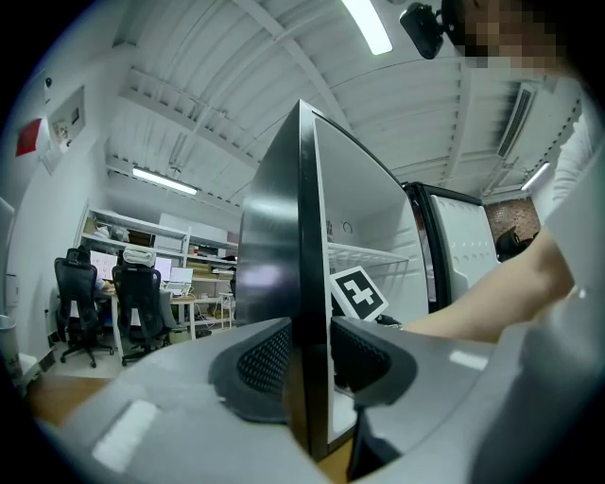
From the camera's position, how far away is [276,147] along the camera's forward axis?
0.191 metres

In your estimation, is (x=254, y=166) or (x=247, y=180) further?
(x=247, y=180)

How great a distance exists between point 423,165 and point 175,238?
18.032ft

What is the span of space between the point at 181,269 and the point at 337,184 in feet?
8.547

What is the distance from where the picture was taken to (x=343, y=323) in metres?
0.098

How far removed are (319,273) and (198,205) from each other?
4154mm

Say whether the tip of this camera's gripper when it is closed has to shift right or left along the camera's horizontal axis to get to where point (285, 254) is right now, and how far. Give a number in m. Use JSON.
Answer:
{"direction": "left", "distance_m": 0.029}

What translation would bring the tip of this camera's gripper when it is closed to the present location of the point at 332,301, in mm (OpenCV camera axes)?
(18, 4, 34)

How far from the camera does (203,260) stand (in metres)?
2.738

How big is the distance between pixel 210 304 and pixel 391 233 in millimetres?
3735

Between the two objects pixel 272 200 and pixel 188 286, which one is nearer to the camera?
pixel 272 200

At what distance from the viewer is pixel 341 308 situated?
135 mm

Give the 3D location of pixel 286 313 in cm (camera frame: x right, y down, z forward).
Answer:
(-1.8, 5.9, 11.8)

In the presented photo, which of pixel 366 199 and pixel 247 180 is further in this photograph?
pixel 247 180

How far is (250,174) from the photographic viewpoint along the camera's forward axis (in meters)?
2.479

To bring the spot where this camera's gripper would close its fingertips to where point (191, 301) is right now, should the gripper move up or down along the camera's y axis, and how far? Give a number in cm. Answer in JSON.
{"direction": "down", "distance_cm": 67.8}

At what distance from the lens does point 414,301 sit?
33.2 centimetres

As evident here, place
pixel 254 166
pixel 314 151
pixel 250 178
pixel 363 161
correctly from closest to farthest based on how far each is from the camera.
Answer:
pixel 314 151 < pixel 363 161 < pixel 254 166 < pixel 250 178

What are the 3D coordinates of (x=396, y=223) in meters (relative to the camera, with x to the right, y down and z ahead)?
(0.276, -0.071, 0.402)

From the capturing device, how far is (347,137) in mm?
217

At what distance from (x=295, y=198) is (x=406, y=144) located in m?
2.798

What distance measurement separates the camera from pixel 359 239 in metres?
0.509

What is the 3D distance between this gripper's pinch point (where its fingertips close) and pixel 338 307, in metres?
0.038

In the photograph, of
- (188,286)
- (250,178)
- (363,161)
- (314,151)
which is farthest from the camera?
(250,178)

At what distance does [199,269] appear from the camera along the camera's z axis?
100.69 inches

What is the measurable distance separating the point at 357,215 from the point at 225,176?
9.700ft

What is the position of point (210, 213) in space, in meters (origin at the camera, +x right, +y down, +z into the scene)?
(-2.554, -0.869, 3.276)
